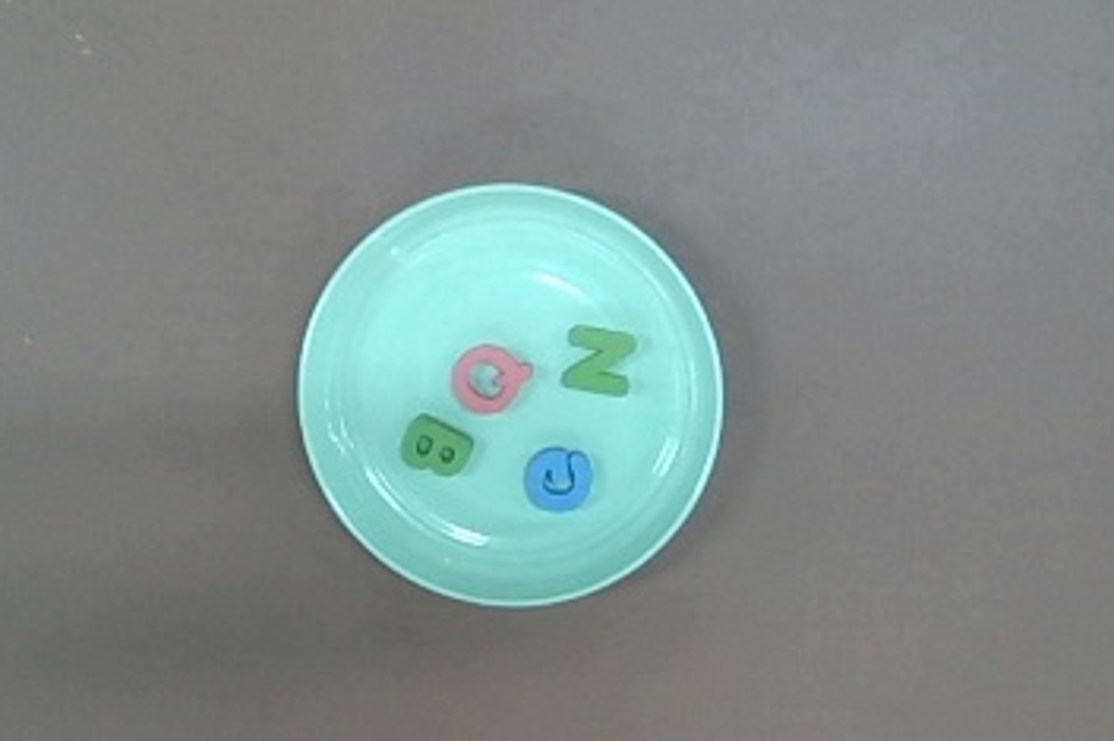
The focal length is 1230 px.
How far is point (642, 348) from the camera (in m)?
0.582
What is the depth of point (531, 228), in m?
0.569
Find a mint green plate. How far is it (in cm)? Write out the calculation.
Pixel: (512, 395)
Edges: (301, 395), (721, 395)
Apparent size = 721 - 301 = 420 px
Actual size: about 19.6 cm
Depth = focal length * actual size / apparent size = 1230 * 19.6 / 420 = 57.4 cm
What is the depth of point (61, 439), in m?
0.603
